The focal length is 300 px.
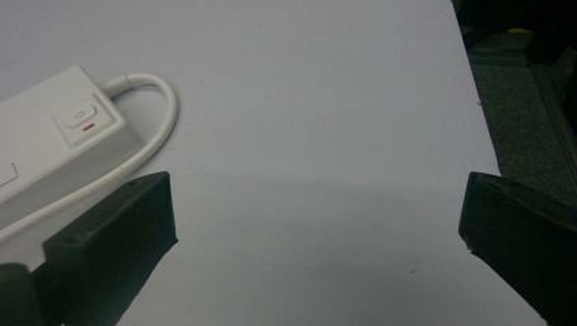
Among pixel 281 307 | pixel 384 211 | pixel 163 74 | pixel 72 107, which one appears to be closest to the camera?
pixel 281 307

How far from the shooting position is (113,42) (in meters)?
0.273

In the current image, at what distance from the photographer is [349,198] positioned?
0.164 meters

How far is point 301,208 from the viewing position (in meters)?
0.164

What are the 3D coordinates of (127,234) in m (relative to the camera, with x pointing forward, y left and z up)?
(0.069, 0.038, -0.017)

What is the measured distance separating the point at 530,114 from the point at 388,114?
3.655 feet

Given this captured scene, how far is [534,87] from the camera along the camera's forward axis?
106.6 cm

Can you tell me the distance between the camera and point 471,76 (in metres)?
0.207

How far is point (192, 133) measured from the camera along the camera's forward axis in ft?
0.661

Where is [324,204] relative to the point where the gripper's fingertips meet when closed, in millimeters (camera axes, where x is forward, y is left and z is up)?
(52, -11, -17)

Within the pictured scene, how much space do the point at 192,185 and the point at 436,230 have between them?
5.43 inches

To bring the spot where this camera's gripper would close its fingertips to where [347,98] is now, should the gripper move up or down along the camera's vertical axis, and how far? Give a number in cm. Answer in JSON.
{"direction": "up", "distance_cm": 5.1}

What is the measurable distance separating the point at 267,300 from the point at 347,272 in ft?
0.134

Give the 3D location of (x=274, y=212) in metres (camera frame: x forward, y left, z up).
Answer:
(0.164, 0.008, -0.028)

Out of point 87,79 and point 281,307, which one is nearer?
point 281,307

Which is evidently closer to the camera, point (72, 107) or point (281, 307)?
point (281, 307)

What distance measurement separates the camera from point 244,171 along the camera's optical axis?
0.593 feet

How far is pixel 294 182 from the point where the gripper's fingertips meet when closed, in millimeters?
61

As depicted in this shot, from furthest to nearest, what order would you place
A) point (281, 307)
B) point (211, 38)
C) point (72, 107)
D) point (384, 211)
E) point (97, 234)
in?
point (211, 38) → point (72, 107) → point (384, 211) → point (281, 307) → point (97, 234)

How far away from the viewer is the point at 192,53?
0.826ft

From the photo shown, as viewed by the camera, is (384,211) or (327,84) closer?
(384,211)

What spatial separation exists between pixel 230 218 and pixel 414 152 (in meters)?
0.114

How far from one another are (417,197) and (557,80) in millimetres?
1324

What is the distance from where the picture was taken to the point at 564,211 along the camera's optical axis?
66 mm

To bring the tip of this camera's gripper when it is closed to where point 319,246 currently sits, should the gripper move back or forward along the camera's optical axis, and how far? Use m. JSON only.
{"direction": "forward", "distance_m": 0.039}

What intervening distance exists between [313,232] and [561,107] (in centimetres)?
127.1

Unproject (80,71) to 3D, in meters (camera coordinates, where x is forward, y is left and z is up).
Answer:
(0.214, 0.151, 0.067)
